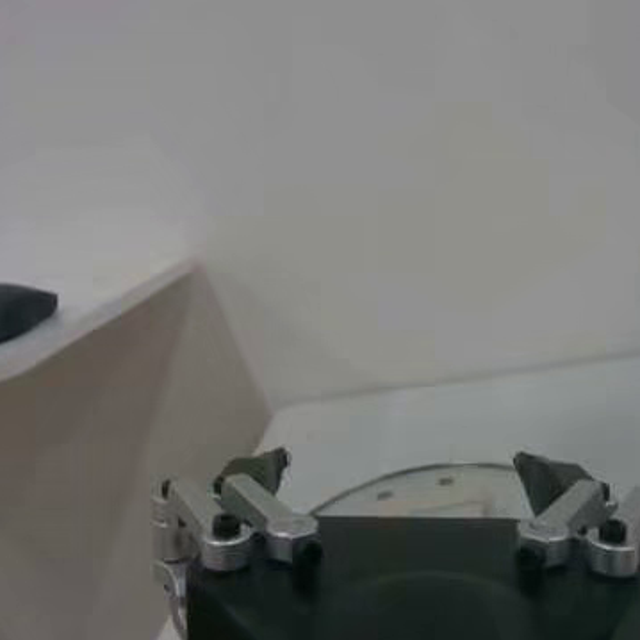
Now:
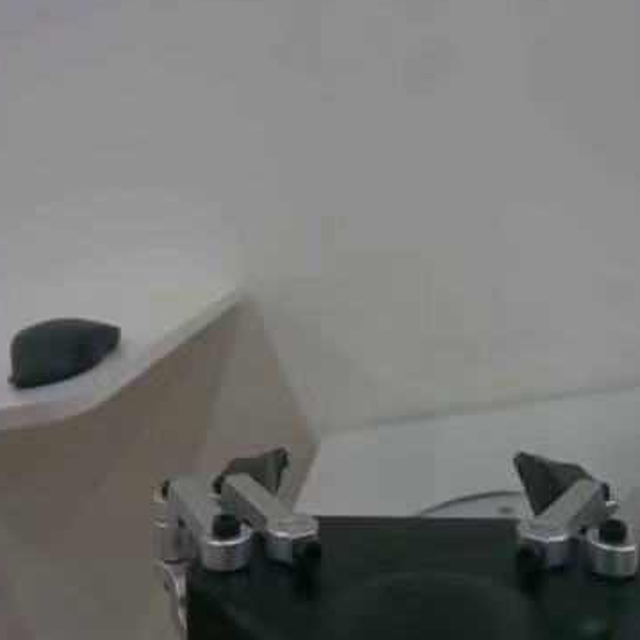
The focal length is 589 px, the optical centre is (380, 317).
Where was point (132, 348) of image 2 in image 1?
[69, 315]
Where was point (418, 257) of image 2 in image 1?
[371, 229]
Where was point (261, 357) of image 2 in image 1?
[213, 328]
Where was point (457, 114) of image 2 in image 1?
[411, 84]
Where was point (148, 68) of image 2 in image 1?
[94, 27]
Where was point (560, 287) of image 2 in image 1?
[513, 262]
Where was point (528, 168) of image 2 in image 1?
[483, 141]
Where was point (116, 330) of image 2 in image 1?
[53, 296]
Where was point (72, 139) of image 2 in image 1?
[14, 100]
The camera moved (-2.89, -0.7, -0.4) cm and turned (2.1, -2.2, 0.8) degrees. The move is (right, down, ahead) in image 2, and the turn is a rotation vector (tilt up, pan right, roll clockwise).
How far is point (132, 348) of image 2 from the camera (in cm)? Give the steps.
In image 1: (69, 315)
Lens distortion: small
Without the rotation = (69, 315) rotated by (-2.1, 2.2, -0.8) degrees = (97, 341)
Shift in x = 97 − 132 = -35 px
Pixels from centre = 97 − 380 = -283 px
Depth = (focal length × move right − pixels from centre × move ahead) / shift = (589 × (-2.89) − (-283) × (-0.4)) / (-35) = (-1702.21 − 113.2) / (-35) = -1815.41 / (-35) = 51.9 cm
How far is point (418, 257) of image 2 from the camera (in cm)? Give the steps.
In image 1: (371, 229)
Lens distortion: small
Without the rotation = (371, 229) rotated by (-2.1, 2.2, -0.8) degrees = (393, 251)
Shift in x = 393 − 418 = -25 px
Pixels from centre = 393 − 380 = 13 px
Depth = (focal length × move right − pixels from centre × move ahead) / shift = (589 × (-2.89) − 13 × (-0.4)) / (-25) = (-1702.21 − (-5.2)) / (-25) = -1697.01 / (-25) = 67.9 cm
